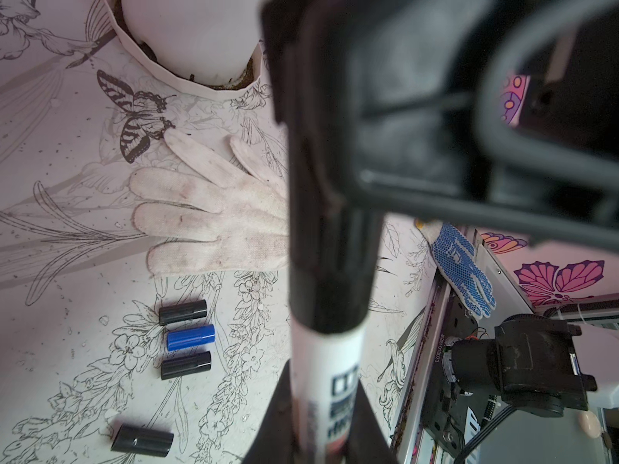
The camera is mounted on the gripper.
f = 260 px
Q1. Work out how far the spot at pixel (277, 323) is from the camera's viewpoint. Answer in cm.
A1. 26.3 centimeters

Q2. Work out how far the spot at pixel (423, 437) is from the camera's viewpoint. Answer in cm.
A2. 31.2 centimeters

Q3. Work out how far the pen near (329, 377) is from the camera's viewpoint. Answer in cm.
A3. 4.6 centimeters

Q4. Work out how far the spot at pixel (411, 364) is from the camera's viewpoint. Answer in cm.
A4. 34.1 centimeters

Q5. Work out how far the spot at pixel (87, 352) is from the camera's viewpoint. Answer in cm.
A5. 18.5 centimeters

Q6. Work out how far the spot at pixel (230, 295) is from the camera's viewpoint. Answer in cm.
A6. 24.8 centimeters

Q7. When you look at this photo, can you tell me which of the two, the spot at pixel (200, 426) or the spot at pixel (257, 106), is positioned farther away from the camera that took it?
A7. The spot at pixel (257, 106)

